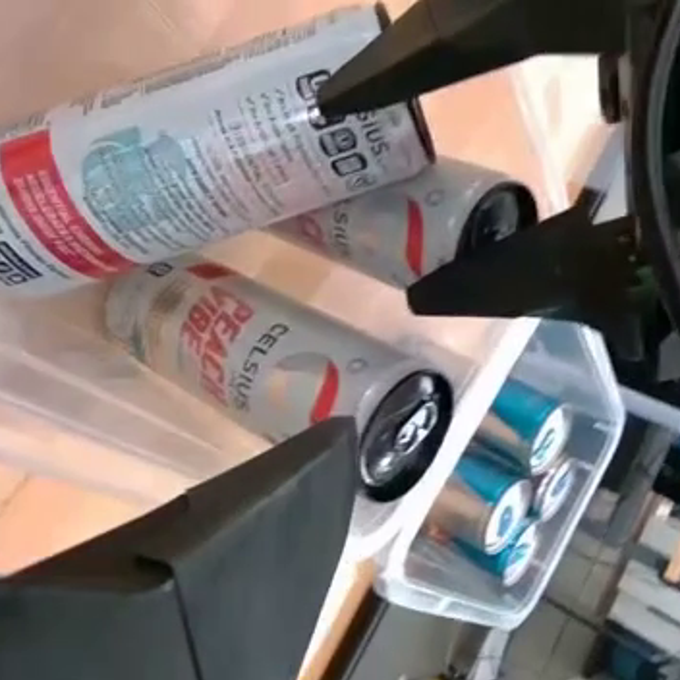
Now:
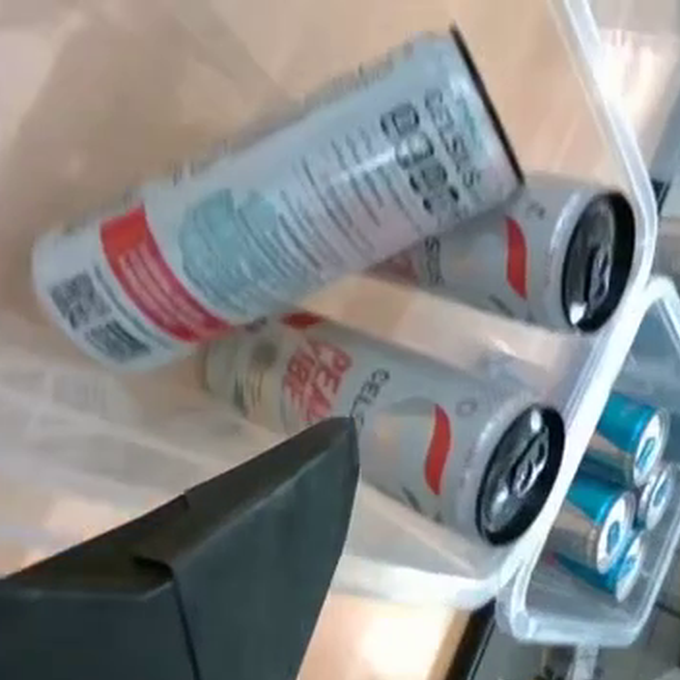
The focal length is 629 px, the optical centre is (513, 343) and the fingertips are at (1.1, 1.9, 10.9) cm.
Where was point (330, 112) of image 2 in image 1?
[249, 66]
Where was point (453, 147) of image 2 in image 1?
[364, 117]
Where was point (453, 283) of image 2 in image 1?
[358, 253]
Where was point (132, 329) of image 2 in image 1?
[24, 253]
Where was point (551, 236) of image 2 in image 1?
[451, 216]
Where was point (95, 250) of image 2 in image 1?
out of view
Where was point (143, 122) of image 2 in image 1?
[62, 51]
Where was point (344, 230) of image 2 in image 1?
[252, 182]
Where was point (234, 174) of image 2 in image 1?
[145, 112]
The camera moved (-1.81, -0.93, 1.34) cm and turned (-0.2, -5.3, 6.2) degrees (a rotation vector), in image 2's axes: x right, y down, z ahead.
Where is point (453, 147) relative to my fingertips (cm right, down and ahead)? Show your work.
Same point in image 1: (364, 117)
Lens distortion: small
Corrected for the turn = (364, 117) rotated by (0.2, 5.3, -6.2) degrees = (401, 133)
Parallax in x = 401 - 453 = -52 px
Pixels from centre = 401 - 513 = -112 px
Depth = (focal length × move right - pixels from centre × move ahead) / parallax = (629 × (-1.81) - (-112) × 1.34) / (-52) = (-1138.49 - (-150.08)) / (-52) = -988.41 / (-52) = 19.0 cm
Right of the camera = (x - centre x) × depth / focal length = (453 - 513) × 19.0 / 629 = -1.8 cm
Down from the camera = (y - centre y) × depth / focal length = (147 - 343) × 19.0 / 629 = -5.9 cm
From the fingertips = (right, down, depth) - fingertips = (-1.8, -5.9, 19.0) - (1.1, 1.9, 10.9) = (-2.9, -7.8, 8.1) cm
Between the fingers? no
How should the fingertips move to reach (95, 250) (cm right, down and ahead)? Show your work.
Same point in image 1: out of view, so can't triangulate
Depth ≈ 19.8 cm
Right of the camera ≈ -13.3 cm
Down from the camera ≈ -3.0 cm
From the fingertips = (right, down, depth) - fingertips = (-13.3, -3.0, 19.8) - (1.1, 1.9, 10.9) = (-14.4, -4.9, 8.9) cm
Between the fingers? no
